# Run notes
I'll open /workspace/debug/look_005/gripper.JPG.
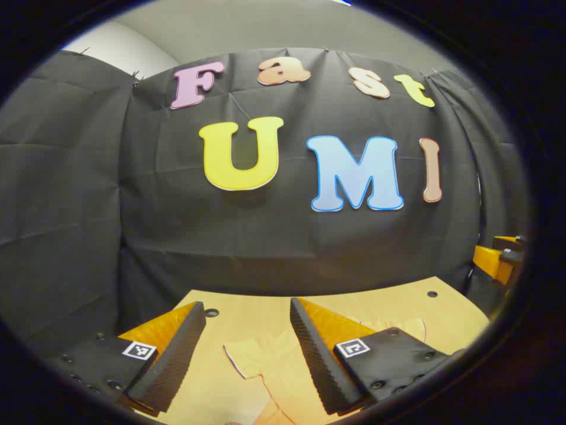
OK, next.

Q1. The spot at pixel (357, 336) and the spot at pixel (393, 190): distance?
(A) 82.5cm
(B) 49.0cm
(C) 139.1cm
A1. A

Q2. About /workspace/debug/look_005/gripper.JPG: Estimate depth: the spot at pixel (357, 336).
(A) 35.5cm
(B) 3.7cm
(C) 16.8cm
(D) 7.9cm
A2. D

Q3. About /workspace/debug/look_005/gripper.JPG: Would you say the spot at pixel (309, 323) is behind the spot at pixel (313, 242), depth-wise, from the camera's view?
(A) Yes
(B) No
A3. B

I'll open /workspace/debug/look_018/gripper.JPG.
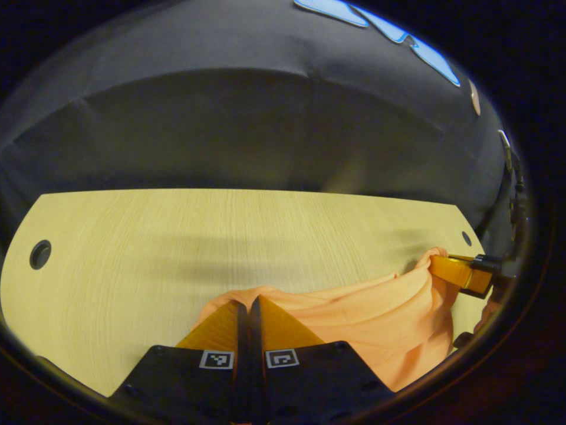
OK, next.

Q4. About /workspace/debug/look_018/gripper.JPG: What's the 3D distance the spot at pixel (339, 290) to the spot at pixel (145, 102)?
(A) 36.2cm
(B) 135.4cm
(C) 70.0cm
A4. A

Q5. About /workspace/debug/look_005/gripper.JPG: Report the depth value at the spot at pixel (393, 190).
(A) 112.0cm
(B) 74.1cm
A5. B

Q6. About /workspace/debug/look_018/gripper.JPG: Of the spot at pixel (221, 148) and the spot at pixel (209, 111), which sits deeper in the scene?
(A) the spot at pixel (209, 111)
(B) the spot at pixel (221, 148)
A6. B

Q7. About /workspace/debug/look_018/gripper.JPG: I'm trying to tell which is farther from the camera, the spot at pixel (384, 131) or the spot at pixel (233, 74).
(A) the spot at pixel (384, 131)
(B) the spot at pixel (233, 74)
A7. A

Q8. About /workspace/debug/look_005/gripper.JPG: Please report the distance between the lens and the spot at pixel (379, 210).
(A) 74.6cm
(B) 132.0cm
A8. A

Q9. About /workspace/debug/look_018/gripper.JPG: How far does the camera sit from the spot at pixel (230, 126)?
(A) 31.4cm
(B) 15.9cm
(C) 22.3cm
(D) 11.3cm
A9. C

